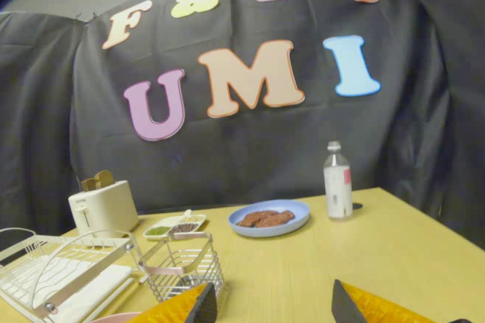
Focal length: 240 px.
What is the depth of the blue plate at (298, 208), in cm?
59.4
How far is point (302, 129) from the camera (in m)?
0.84
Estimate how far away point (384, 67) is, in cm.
70.6
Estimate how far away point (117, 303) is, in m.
0.28
